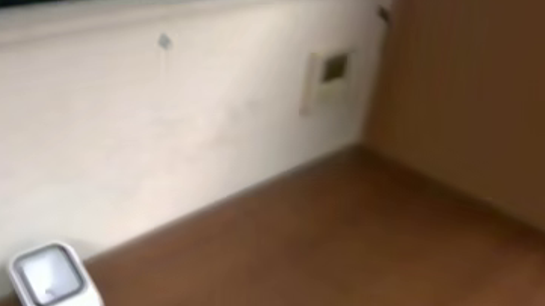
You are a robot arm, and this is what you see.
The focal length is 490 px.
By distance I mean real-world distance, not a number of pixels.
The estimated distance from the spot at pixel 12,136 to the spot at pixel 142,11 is 23.8 cm.
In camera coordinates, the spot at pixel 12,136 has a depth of 58.1 cm.
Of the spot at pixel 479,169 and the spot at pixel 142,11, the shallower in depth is the spot at pixel 142,11.
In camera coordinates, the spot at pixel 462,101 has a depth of 108.4 cm.
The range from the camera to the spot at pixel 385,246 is 90.3 cm.
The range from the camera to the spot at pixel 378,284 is 81.0 cm.
